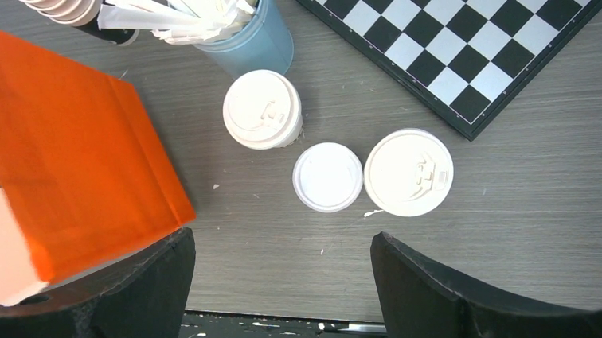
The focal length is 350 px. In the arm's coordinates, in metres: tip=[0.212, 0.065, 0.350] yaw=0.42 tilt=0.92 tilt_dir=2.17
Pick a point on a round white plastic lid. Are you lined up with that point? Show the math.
Round white plastic lid: at (261, 106)
Spot straight below the gripper: (339, 214)
Error right in the picture: about -0.076 m
Error up in the picture: about 0.122 m
Picture right, in the arm's axes = (cos(yaw), sin(yaw)) = (cos(0.42), sin(0.42)) = (0.913, 0.408)
Picture up, in the arm's axes = (-sin(yaw), cos(yaw)) = (-0.408, 0.913)
Move = error right * picture right + error up * picture up = -0.076 * (0.913, 0.408) + 0.122 * (-0.408, 0.913) = (-0.119, 0.080) m
Target = tip + move = (0.212, 0.065) + (-0.119, 0.080) = (0.093, 0.145) m
Distance to move = sqrt((-0.119)^2 + 0.080^2) = 0.143 m
Lined up (within 0.02 m)? 0.143 >= 0.02, so no
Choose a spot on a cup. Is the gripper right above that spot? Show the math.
Cup: at (256, 49)
Spot straight below the gripper: (339, 214)
Error right in the picture: about -0.084 m
Error up in the picture: about 0.190 m
Picture right, in the arm's axes = (cos(yaw), sin(yaw)) = (cos(0.42), sin(0.42)) = (0.913, 0.408)
Picture up, in the arm's axes = (-sin(yaw), cos(yaw)) = (-0.408, 0.913)
Move = error right * picture right + error up * picture up = -0.084 * (0.913, 0.408) + 0.190 * (-0.408, 0.913) = (-0.154, 0.139) m
Target = tip + move = (0.212, 0.065) + (-0.154, 0.139) = (0.058, 0.204) m
Distance to move = sqrt((-0.154)^2 + 0.139^2) = 0.207 m
Lined up (within 0.02 m)? 0.207 >= 0.02, so no
